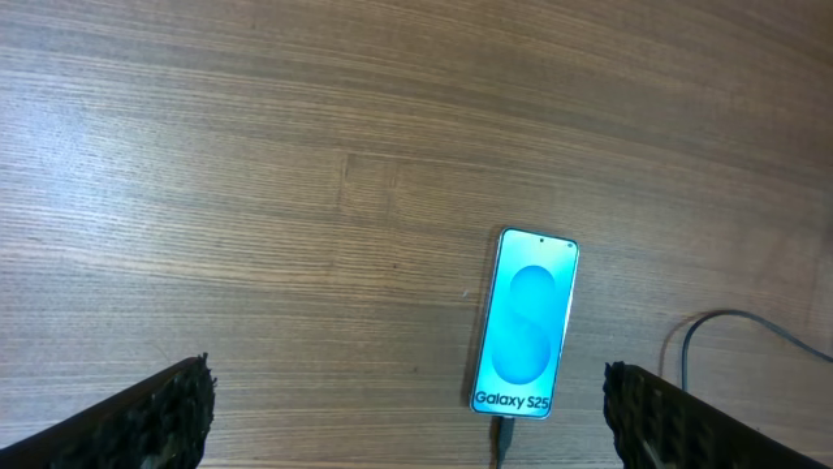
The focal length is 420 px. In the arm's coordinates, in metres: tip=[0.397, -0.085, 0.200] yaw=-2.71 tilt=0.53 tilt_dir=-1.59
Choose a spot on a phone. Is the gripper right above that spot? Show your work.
Phone: pixel (536, 261)
Spot straight below the gripper: (341, 285)
Gap right in the image ≈ 0.151 m
Gap up in the image ≈ 0.017 m
Image right, in the arm's axes = (cos(yaw), sin(yaw)) = (cos(-2.71), sin(-2.71)) = (-0.908, -0.418)
Image up, in the arm's axes = (-sin(yaw), cos(yaw)) = (0.418, -0.908)
Move = gap right · image right + gap up · image up = 0.151 · (-0.908, -0.418) + 0.017 · (0.418, -0.908) = (-0.130, -0.079) m
Target = tip + move = (0.397, -0.085) + (-0.130, -0.079) = (0.267, -0.164) m
Length of the move = √((-0.130)² + (-0.079)²) = 0.152 m
Lined up (within 0.02 m)? 0.152 ≥ 0.02, so no
